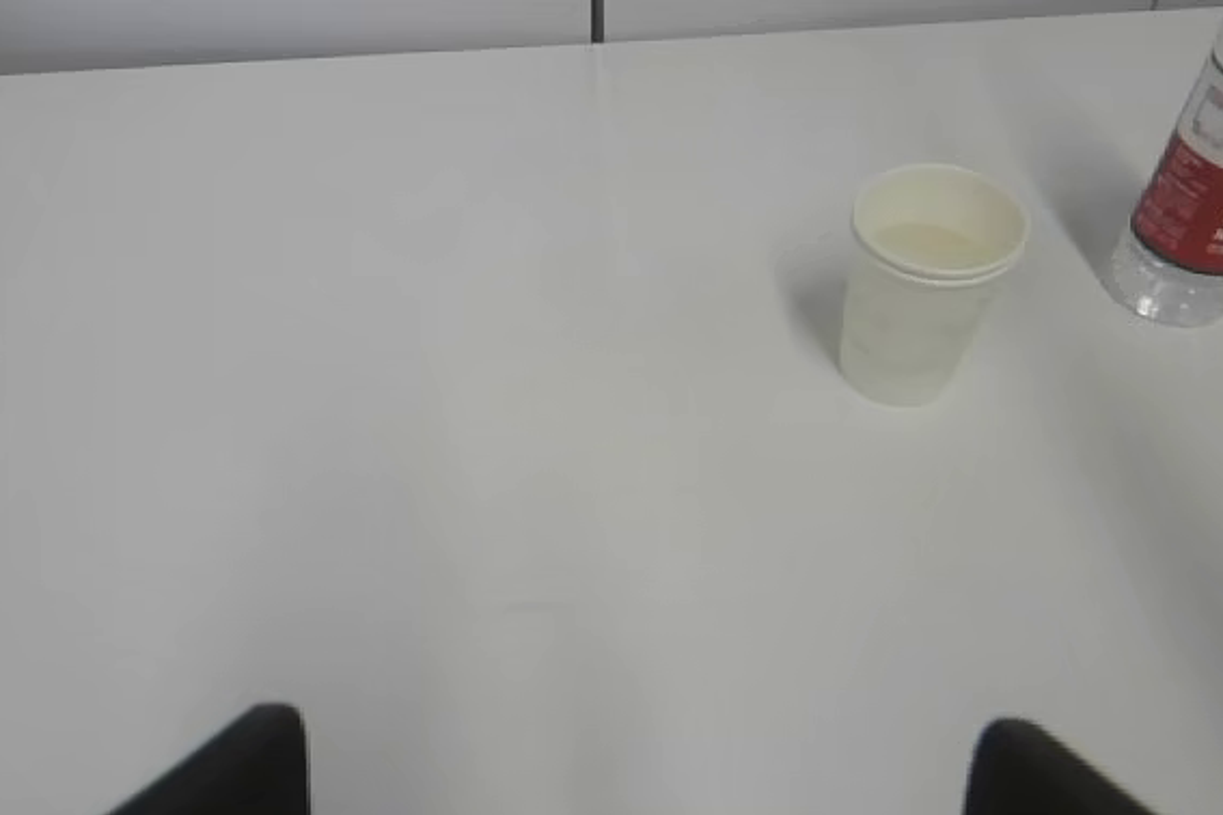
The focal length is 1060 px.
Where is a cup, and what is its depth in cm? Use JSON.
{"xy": [941, 231], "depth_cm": 44.2}
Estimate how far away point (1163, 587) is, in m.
0.409
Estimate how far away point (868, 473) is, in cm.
44.4
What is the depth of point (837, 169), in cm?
59.1
